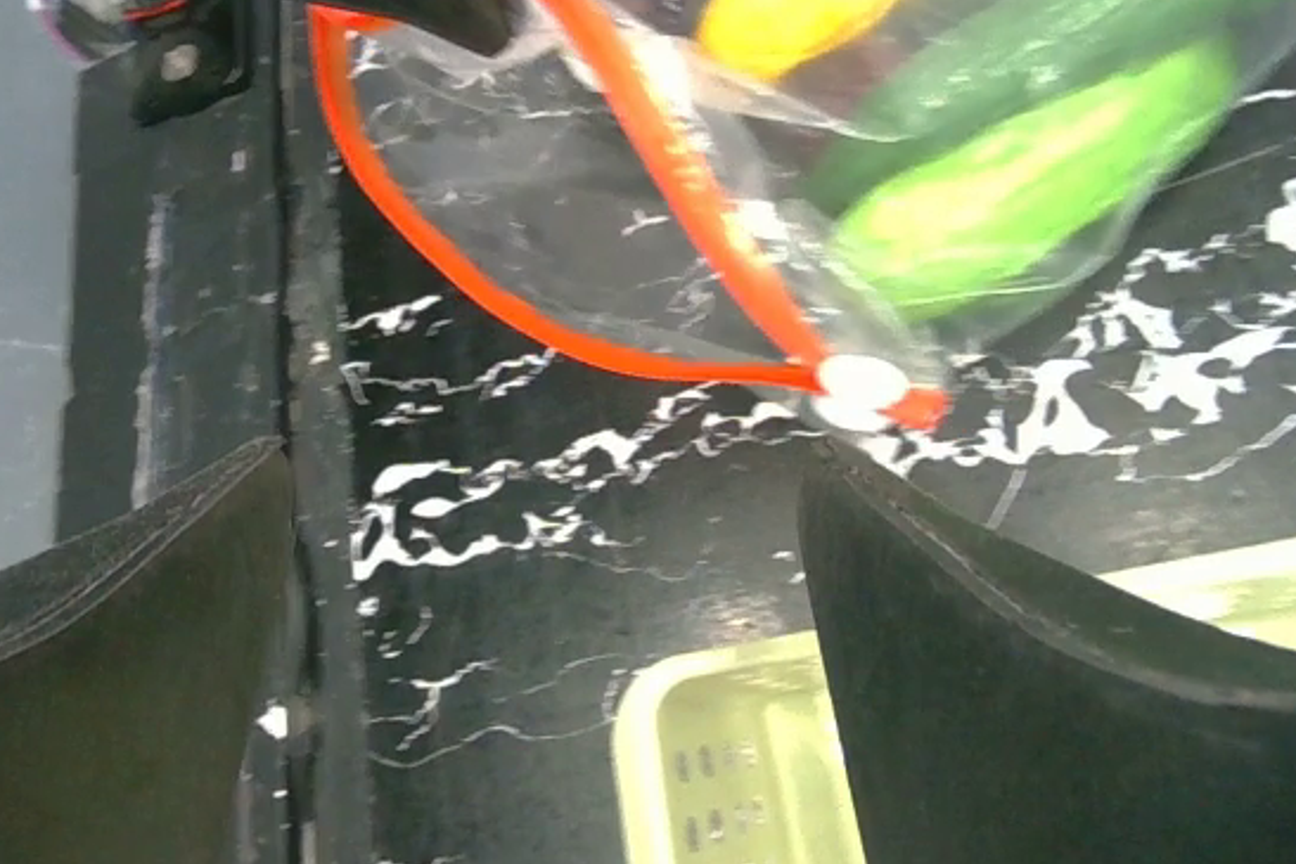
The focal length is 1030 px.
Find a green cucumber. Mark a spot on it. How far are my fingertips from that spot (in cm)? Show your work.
Where the fingertips would meet: pixel (543, 457), depth ≈ 14.9 cm
Green cucumber: pixel (963, 221), depth ≈ 27.9 cm
Forward = object depth - fingertip depth = 27.9 - 14.9 = 13.0 cm
Right of the fingertips ≈ 11.3 cm
Down from the fingertips ≈ -4.7 cm
Straight-line distance = √(forward² + right² + down²) = √(13.0² + 11.3² + (-4.7)²) = 17.9 cm
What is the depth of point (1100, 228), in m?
0.283
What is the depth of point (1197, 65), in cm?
26.6
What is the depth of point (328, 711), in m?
0.367
